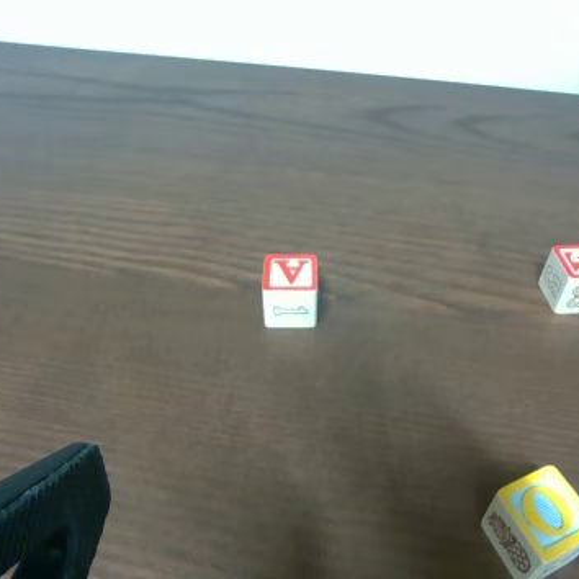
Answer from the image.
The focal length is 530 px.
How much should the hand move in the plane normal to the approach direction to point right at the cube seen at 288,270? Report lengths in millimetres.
left 32 mm, then down 51 mm

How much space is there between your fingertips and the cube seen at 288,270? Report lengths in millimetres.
210 mm

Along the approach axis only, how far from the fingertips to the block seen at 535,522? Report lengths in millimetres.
71 mm

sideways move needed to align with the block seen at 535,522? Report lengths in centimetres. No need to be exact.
right 7 cm

